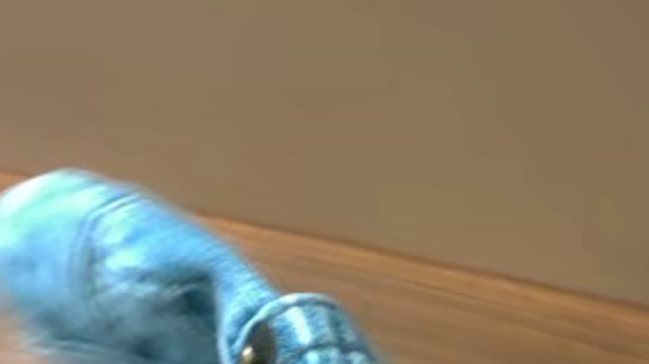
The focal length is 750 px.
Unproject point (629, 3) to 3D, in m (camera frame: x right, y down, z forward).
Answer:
(0.126, -0.073, 0.308)

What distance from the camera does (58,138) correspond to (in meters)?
0.57

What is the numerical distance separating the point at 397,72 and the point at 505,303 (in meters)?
0.17

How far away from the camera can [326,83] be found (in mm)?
416

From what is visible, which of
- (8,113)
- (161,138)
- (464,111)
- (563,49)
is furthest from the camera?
(8,113)

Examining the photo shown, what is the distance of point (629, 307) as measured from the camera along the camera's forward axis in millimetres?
444

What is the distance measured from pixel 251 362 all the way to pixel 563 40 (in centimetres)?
27.2

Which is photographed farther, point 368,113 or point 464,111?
point 368,113

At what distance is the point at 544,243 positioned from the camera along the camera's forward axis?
1.438ft

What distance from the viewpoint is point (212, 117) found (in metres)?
0.48

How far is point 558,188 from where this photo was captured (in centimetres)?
40.2

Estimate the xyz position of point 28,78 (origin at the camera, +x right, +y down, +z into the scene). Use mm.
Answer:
(-201, -69, 533)

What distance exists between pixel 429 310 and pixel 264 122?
157 millimetres

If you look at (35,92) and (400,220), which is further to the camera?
(35,92)

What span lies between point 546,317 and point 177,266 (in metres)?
0.38

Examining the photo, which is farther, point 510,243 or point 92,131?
point 92,131

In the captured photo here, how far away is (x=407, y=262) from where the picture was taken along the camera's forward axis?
50.1cm

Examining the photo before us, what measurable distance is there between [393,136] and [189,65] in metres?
0.13

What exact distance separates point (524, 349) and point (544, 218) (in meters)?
0.08

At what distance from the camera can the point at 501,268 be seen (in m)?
0.47

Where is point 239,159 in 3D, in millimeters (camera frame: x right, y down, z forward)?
(-55, -14, 501)

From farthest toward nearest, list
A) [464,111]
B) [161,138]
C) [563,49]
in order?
[161,138] → [464,111] → [563,49]

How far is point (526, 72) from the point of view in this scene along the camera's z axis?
355mm
